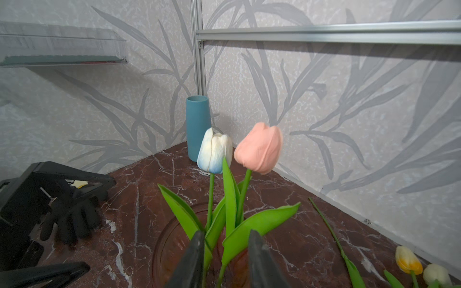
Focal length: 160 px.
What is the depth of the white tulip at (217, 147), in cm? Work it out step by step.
Physical size ≈ 3.8 cm
Endpoints: (210, 172), (221, 134)
Size in the image = sqrt((221 - 210)^2 + (172 - 134)^2) = 40 px
Distance = focal length * physical size / size in the image = 160 * 3.8 / 40 = 15.2 cm
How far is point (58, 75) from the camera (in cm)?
46.0
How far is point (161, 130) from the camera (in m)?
0.73
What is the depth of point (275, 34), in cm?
42.7
